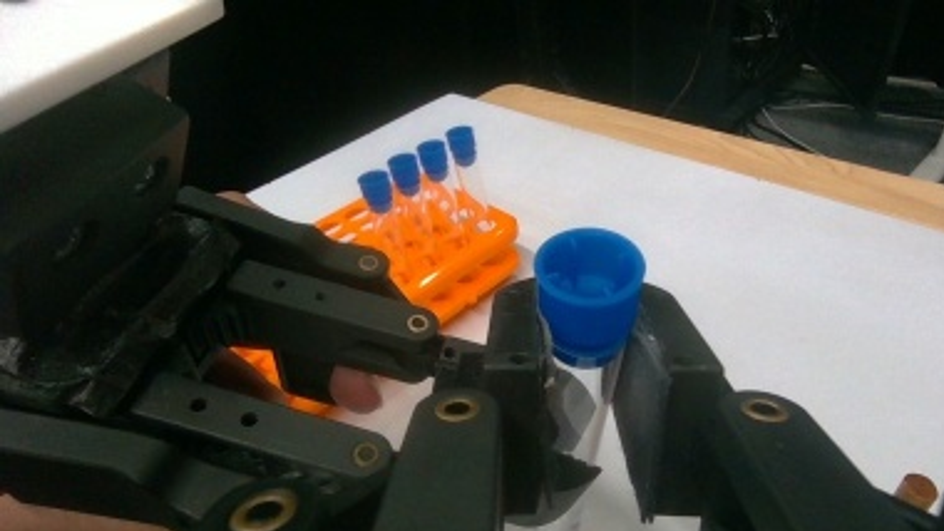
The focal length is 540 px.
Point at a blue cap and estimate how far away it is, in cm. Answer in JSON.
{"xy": [590, 266], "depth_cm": 7.1}
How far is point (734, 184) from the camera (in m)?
0.439
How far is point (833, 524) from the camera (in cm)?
4.9
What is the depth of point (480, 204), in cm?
34.7
